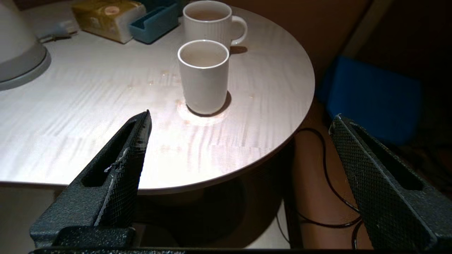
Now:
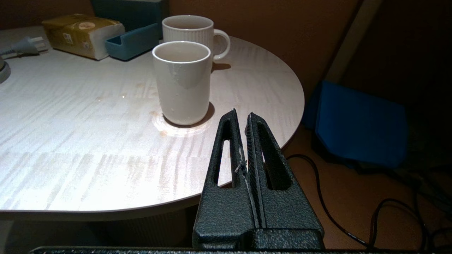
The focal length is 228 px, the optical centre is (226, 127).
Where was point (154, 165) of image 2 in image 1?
[181, 151]
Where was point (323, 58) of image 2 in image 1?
[343, 31]
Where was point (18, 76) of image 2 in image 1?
[58, 62]
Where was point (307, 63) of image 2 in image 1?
[325, 36]
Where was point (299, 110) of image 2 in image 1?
[309, 98]
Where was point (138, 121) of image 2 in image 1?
[165, 109]
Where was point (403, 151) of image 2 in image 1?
[412, 129]
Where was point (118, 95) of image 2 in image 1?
[146, 83]
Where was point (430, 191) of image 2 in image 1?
[432, 167]
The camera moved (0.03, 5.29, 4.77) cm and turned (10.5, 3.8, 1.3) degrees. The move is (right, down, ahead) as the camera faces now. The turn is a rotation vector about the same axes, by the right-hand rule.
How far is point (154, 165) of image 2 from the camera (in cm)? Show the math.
In image 1: (181, 151)
Lens distortion: small
With the camera's turn undone = (181, 151) rotated by (-10.5, -3.8, -1.3) degrees = (164, 197)
Shift in y = 197 - 165 = 32 px
Pixels from centre = 197 - 127 = 70 px
Depth = (focal length * move down - pixels from centre * move ahead) / shift = (228 * 5.29 - 70 * 4.77) / 32 = (1206.12 - 333.9) / 32 = 872.22 / 32 = 27.3 cm
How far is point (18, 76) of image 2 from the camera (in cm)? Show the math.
In image 1: (58, 62)
Lens distortion: small
With the camera's turn undone = (58, 62) rotated by (-10.5, -3.8, -1.3) degrees = (39, 107)
Shift in y = 107 - 76 = 31 px
Pixels from centre = 107 - 127 = -20 px
Depth = (focal length * move down - pixels from centre * move ahead) / shift = (228 * 5.29 - (-20) * 4.77) / 31 = (1206.12 - (-95.4)) / 31 = 1301.52 / 31 = 42.0 cm
